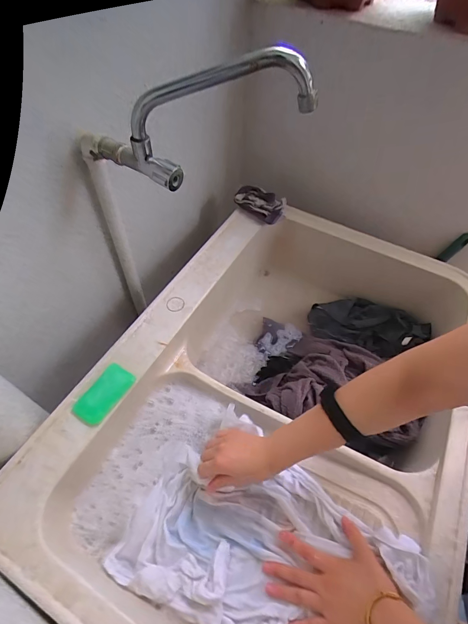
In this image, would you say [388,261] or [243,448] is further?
[388,261]

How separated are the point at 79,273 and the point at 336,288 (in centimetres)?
64.6

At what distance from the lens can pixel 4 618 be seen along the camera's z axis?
0.346 metres

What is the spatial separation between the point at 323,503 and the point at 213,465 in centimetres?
18.6

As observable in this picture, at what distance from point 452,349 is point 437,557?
31.1 cm

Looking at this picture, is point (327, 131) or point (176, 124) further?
point (327, 131)

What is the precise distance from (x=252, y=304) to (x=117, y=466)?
485 mm

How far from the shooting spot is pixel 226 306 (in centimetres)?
86.6

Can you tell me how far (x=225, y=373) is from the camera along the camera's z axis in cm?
74.8

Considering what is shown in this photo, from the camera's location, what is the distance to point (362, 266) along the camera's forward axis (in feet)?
2.713

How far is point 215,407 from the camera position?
623mm

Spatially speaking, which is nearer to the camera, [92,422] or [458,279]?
[92,422]

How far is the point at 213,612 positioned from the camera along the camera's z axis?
44.1 cm

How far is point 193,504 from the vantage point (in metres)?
0.533

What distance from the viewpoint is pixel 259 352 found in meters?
0.774

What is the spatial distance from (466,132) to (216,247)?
53.1 centimetres

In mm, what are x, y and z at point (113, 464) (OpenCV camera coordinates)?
(-206, 260, 562)

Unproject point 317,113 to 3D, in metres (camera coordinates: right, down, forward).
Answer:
(0.152, -0.361, 0.598)

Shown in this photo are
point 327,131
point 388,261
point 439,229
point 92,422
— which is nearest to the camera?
point 92,422

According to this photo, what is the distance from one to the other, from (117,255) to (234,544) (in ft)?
1.791

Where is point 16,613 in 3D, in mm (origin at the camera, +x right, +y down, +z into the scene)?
(-243, 337, 367)

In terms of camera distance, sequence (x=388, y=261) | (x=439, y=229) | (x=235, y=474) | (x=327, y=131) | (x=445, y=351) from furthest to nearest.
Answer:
1. (x=439, y=229)
2. (x=388, y=261)
3. (x=327, y=131)
4. (x=235, y=474)
5. (x=445, y=351)

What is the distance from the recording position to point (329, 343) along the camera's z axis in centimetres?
76.3
